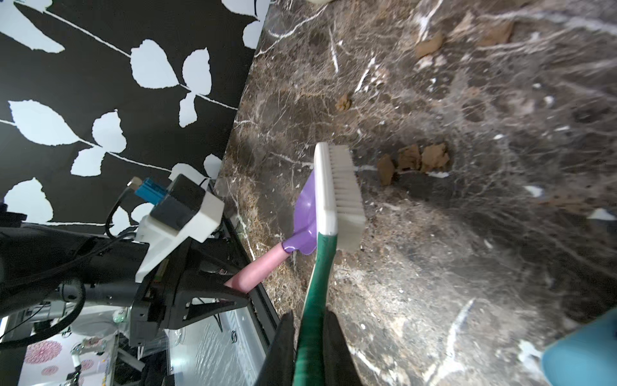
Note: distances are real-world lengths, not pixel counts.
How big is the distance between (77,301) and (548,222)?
0.345 metres

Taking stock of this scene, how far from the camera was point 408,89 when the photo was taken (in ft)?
0.690

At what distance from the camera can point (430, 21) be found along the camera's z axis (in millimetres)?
204

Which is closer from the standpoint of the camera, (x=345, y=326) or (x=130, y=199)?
(x=345, y=326)

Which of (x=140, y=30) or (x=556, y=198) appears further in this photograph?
(x=140, y=30)

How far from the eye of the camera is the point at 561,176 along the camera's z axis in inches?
4.99

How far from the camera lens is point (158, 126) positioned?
22.14 inches

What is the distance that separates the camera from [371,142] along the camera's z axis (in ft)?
0.767

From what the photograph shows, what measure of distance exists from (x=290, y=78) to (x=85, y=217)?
2.033ft

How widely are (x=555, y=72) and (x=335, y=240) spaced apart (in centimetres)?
17.1

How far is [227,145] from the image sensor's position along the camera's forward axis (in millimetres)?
605

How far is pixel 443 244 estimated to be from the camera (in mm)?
167

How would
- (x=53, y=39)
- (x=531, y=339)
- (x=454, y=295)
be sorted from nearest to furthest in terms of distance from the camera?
1. (x=531, y=339)
2. (x=454, y=295)
3. (x=53, y=39)

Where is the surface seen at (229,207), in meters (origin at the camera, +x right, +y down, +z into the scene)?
(-0.183, 0.021, 0.522)

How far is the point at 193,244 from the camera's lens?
0.237 m

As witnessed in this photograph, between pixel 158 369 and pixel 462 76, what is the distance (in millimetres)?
1383

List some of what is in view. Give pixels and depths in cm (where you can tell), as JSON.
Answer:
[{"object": "trowel blade", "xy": [305, 213]}, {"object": "white-bristled brush", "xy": [340, 194], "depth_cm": 13.8}]

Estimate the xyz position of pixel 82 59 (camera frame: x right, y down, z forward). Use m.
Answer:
(-0.468, -0.272, 0.453)
